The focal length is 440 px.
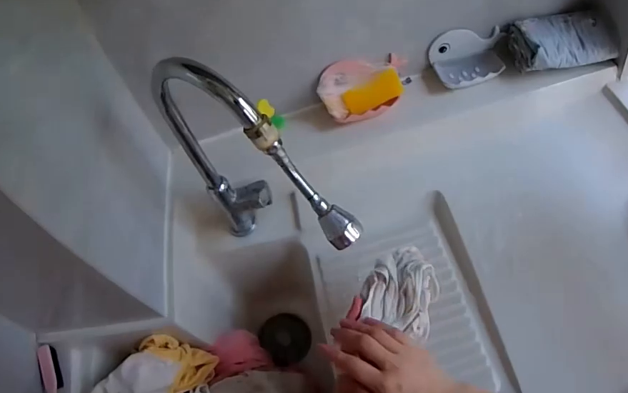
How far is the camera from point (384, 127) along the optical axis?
0.744m

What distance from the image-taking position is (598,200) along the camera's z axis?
60.6cm

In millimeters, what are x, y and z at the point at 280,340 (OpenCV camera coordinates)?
(-74, 296, 869)

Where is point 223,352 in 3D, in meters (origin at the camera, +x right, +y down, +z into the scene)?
(-0.167, 0.281, 0.745)

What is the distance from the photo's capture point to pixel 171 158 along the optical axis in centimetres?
82.6

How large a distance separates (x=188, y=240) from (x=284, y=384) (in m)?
0.299

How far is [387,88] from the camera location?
0.746 meters

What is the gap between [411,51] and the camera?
748 mm

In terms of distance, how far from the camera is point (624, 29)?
619 millimetres

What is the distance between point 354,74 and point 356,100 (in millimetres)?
46

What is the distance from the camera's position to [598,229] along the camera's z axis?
58.0 cm

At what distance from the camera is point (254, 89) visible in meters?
0.745

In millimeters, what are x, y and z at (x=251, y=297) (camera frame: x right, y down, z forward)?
(-133, 213, 906)

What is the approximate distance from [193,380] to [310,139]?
18.37 inches

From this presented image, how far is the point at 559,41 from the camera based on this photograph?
68.0cm

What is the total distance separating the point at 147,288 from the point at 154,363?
133mm
